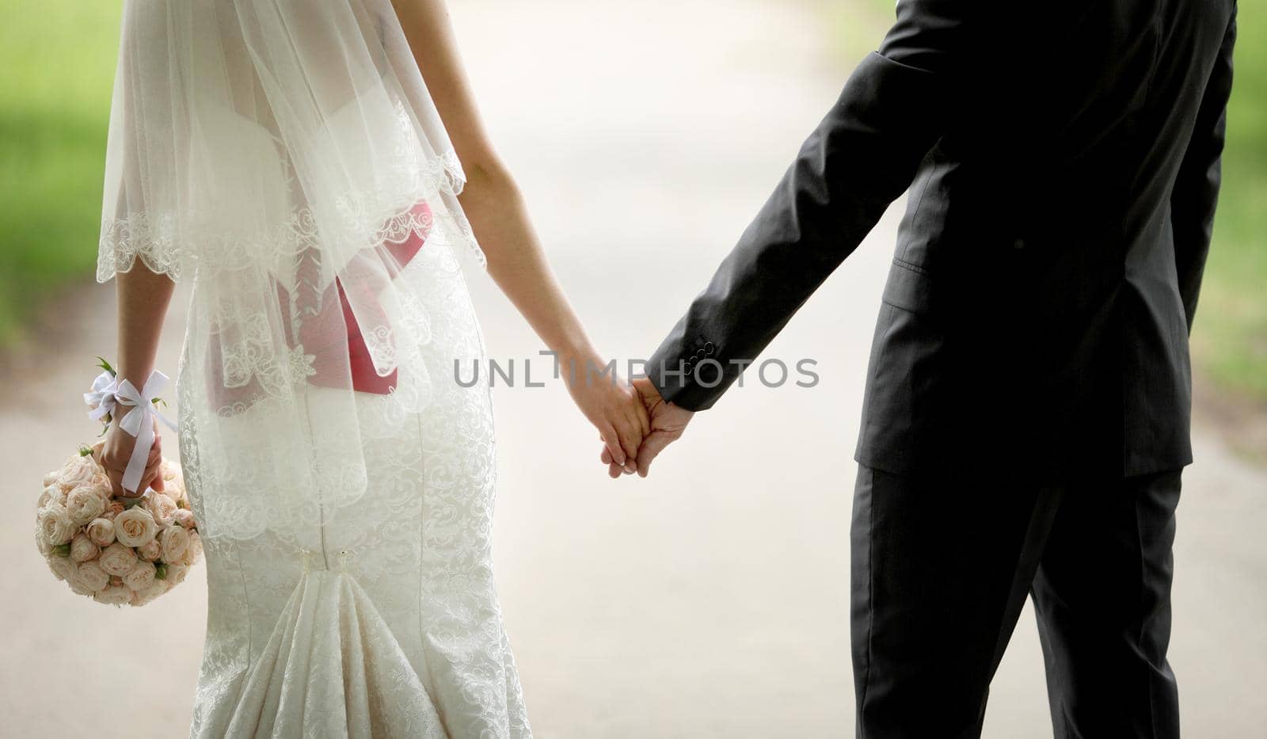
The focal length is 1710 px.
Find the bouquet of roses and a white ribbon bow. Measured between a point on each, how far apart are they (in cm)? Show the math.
Bouquet of roses: at (114, 527), depth ≈ 246.7 cm
White ribbon bow: at (139, 424), depth ≈ 241.8 cm
Difference in the image plane ≈ 16.0 cm
Depth difference = 246.7 − 241.8 = 4.9 cm
Straight-line distance = √(difference in the image plane² + depth difference²) = √(16.0² + 4.9²) = 16.7 cm
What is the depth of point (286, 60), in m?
2.12
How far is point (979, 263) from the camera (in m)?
2.22
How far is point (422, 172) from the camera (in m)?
2.23
